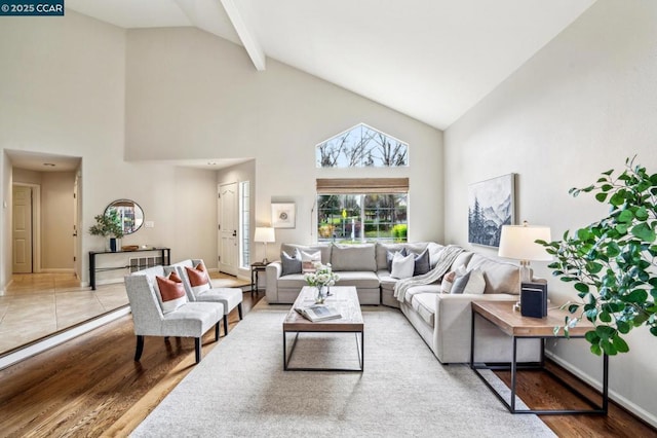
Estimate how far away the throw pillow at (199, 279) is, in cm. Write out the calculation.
Edge pixels: (186, 266), (197, 296)
True size: about 35.1 cm
Apparent size = sqrt((197 - 186)^2 + (296 - 266)^2) = 32 px
Focal length: about 330 px
Depth = focal length * true size / apparent size = 330 * 35.1 / 32 = 362.0 cm
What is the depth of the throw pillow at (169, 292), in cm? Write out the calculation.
Edge pixels: (158, 275), (166, 314)
True size: about 35.9 cm
Apparent size = sqrt((166 - 158)^2 + (314 - 275)^2) = 40 px
Depth = focal length * true size / apparent size = 330 * 35.9 / 40 = 296.2 cm
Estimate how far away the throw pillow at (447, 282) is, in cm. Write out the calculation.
Edge pixels: (451, 271), (442, 293)
True size: about 25.0 cm
Apparent size = sqrt((451 - 442)^2 + (293 - 271)^2) = 24 px
Depth = focal length * true size / apparent size = 330 * 25.0 / 24 = 343.8 cm
